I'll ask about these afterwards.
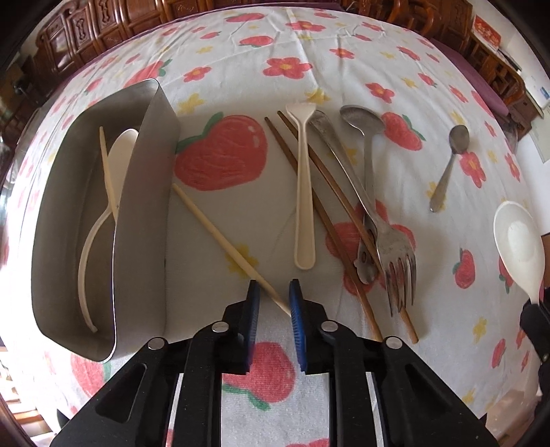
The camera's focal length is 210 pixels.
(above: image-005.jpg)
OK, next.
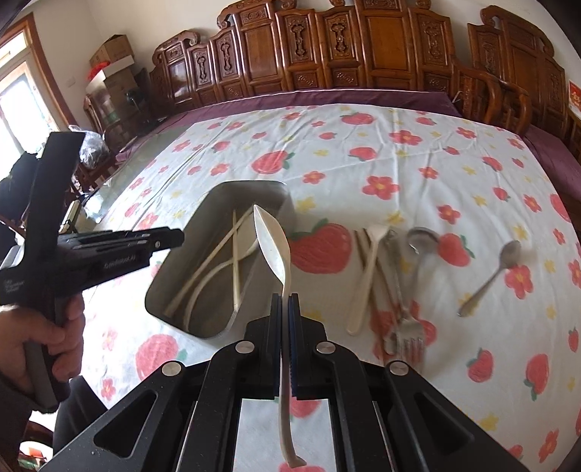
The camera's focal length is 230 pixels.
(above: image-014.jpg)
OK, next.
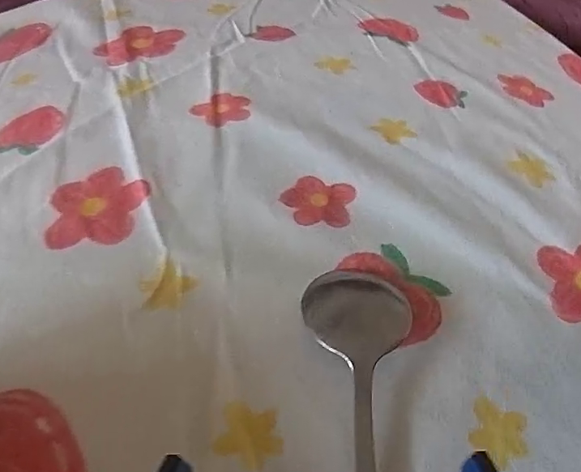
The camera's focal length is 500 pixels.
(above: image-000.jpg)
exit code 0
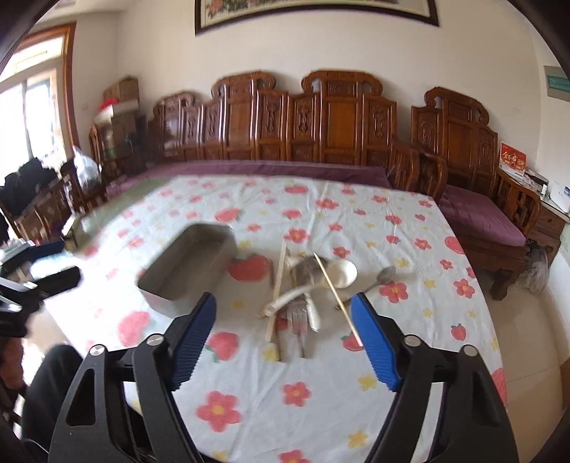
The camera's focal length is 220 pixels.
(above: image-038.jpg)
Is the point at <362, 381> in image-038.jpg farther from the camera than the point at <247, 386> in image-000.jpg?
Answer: Yep
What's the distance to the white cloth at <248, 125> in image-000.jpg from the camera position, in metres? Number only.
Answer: 0.279
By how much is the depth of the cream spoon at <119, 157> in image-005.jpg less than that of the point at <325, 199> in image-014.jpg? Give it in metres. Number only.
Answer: 0.202
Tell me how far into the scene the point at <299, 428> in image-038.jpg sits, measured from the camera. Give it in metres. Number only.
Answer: 0.184
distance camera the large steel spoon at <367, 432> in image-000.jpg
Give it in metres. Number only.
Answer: 0.163
